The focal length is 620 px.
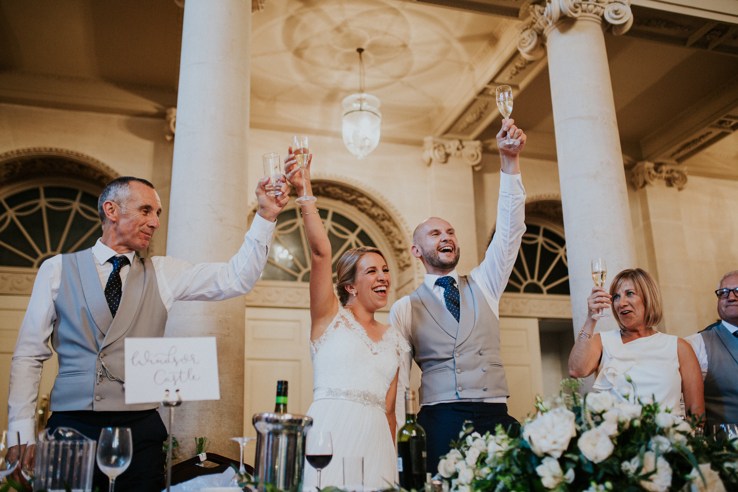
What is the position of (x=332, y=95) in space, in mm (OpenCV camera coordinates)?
(-510, -2096, 8578)

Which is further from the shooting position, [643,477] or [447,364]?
[447,364]

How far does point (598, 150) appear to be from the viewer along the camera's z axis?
197 inches

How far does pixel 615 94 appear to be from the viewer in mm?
8477

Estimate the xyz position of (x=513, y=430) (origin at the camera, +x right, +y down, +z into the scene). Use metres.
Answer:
(0.49, 0.63, 2.09)

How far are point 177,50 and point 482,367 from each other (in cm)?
591

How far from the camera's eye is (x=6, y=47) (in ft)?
23.5

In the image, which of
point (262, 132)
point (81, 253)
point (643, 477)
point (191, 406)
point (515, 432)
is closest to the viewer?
point (643, 477)

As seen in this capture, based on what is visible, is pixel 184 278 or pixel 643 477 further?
pixel 184 278

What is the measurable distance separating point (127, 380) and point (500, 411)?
1.81 meters

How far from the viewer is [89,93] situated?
7805 millimetres

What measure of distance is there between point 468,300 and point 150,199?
1.60 m

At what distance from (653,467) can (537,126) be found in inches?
327

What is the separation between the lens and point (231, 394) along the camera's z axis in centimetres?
383

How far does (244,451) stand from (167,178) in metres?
3.53

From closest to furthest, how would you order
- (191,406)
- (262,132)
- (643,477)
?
(643,477), (191,406), (262,132)

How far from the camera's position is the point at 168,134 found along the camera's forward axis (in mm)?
7863

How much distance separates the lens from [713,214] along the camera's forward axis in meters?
10.0

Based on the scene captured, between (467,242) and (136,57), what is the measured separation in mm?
4855

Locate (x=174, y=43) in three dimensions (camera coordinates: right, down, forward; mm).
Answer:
(-2275, -2371, 7219)

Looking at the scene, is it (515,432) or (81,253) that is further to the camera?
(81,253)

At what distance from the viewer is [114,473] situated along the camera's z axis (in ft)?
5.51

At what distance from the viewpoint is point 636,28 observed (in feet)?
20.5
